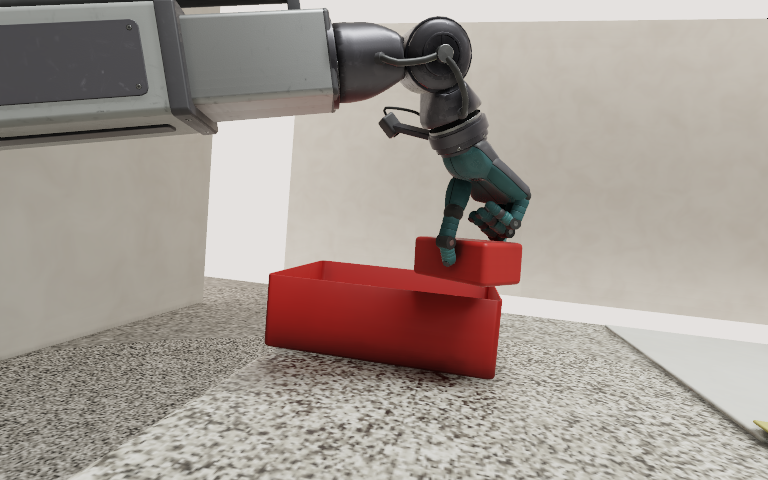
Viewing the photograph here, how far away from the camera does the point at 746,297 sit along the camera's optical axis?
5761mm

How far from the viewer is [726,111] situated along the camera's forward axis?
572.7cm

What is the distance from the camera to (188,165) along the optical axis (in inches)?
154.05

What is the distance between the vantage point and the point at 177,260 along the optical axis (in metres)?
3.88

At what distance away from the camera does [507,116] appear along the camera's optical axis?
20.717 feet

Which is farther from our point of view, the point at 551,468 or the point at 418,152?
the point at 418,152

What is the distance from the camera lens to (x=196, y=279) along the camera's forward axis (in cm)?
419.0

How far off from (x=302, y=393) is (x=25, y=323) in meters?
3.06

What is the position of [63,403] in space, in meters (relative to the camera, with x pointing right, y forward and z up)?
(-1.606, 2.025, -0.819)

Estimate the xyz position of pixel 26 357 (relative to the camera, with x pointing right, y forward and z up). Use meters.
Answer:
(-2.246, 2.540, -0.738)

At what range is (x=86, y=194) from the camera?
2.90 m

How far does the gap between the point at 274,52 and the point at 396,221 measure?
637.8 centimetres

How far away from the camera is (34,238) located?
2.57 meters

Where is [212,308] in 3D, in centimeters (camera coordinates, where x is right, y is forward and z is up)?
(-174.3, 410.8, -69.6)

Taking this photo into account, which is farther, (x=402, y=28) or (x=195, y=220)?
(x=402, y=28)

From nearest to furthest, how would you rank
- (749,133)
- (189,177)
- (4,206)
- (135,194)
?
(4,206)
(135,194)
(189,177)
(749,133)

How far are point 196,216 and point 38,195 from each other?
1554 millimetres

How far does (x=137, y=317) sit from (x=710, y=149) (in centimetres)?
743.1

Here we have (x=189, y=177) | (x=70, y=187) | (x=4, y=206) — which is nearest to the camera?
(x=4, y=206)

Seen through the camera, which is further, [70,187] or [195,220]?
[195,220]

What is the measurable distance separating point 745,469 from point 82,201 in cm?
355.0

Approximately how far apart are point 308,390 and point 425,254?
0.21 m

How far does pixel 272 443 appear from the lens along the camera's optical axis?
0.36m
